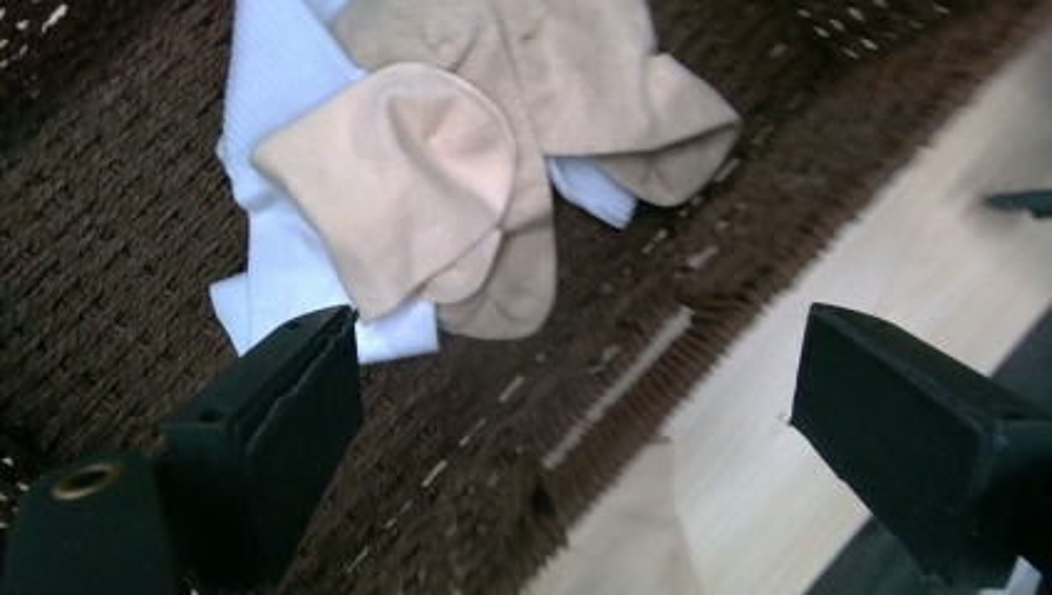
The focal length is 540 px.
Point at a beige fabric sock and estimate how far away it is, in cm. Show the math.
Position in the image: (393, 164)
Endpoints: (346, 93), (481, 286)
Span in pixels = sqrt((481 - 346)**2 + (286 - 93)**2) = 236 px
Actual span ~ 9.0 cm
Distance = focal length * actual span / span in pixels = 540 * 9.0 / 236 = 20.6 cm
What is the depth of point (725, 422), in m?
0.272
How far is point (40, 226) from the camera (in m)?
0.228
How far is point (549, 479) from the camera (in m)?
0.169
